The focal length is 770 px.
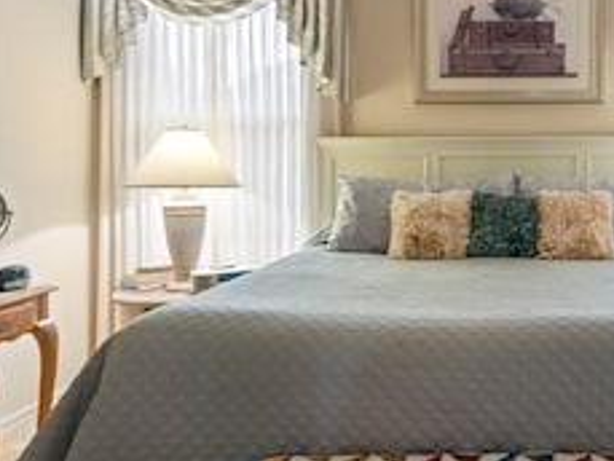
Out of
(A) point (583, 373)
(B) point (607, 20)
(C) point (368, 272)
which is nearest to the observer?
(A) point (583, 373)

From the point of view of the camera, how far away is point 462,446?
188 cm

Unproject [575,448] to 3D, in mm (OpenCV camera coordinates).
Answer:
(642, 525, 1806)

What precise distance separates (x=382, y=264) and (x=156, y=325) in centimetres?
119

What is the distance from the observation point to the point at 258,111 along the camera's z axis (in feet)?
14.3

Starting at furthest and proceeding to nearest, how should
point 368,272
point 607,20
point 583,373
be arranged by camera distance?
point 607,20 → point 368,272 → point 583,373

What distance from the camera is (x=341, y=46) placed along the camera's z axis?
13.3 ft

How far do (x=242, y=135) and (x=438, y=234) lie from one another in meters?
1.54

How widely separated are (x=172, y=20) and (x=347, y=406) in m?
2.97

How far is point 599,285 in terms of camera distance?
243 cm

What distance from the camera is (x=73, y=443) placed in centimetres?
217

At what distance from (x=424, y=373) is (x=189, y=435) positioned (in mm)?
590

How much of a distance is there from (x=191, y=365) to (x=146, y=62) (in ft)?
9.04

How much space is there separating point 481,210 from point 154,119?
2002 millimetres

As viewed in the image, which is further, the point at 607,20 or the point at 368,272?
the point at 607,20

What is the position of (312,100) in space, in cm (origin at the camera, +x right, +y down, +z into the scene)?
(5, -71, 425)

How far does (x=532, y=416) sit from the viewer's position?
6.00 feet

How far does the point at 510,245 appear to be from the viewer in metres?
3.19

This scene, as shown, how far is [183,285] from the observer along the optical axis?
13.0 feet

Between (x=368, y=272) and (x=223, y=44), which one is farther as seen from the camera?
(x=223, y=44)

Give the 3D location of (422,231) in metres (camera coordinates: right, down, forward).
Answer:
(0.50, 0.00, 3.26)

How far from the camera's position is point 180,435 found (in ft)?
6.78
